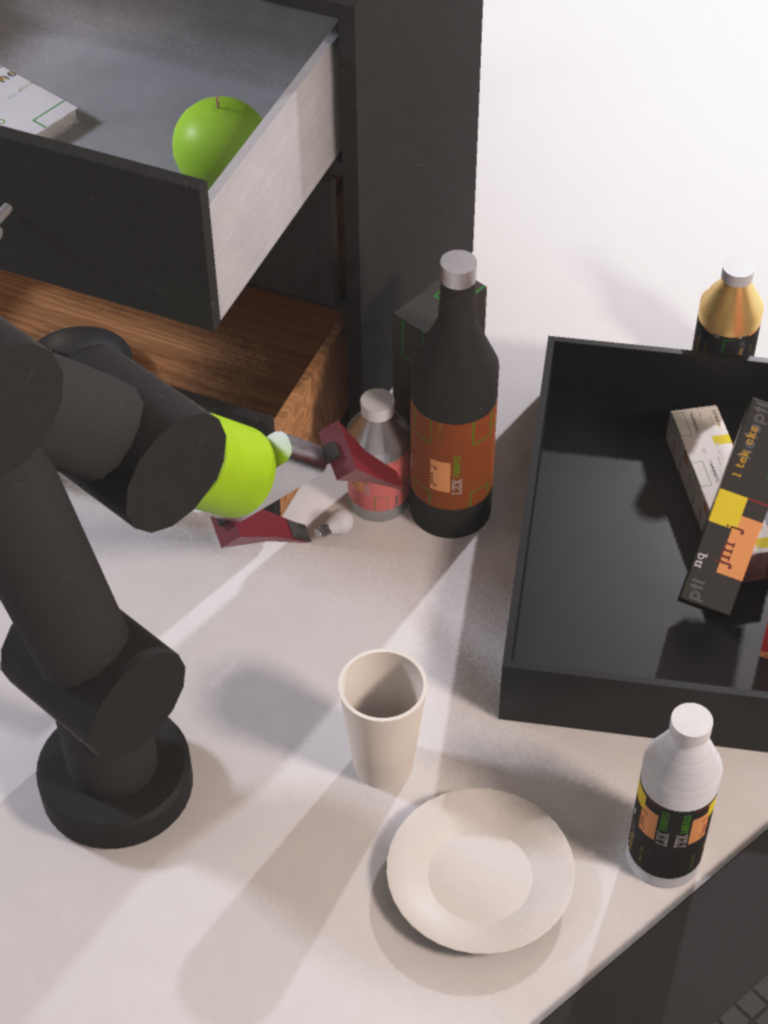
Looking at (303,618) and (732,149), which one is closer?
(303,618)

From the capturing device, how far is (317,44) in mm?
1537

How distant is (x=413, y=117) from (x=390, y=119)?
0.063m

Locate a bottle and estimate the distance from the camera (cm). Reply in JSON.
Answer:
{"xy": [675, 800], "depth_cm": 133.6}

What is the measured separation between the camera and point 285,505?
65.85 inches

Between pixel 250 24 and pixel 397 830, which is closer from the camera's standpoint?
pixel 397 830

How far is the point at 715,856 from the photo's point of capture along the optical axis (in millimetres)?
1449

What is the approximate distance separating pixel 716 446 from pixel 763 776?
339 mm

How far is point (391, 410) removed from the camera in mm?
1605

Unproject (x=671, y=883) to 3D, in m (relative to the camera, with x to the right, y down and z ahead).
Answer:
(0.226, 0.292, 1.424)

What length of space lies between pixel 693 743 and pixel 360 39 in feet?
1.990

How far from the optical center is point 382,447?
1.616 m

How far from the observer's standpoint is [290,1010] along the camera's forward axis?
1.363 m

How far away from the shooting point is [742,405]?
1.764m

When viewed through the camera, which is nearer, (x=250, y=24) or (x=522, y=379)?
(x=250, y=24)

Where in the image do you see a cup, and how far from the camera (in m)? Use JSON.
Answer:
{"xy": [383, 696], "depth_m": 1.483}

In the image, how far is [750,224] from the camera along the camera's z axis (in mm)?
1968

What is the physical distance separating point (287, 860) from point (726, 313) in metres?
0.664

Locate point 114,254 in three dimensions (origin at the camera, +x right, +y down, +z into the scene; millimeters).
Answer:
(-203, -194, 1365)
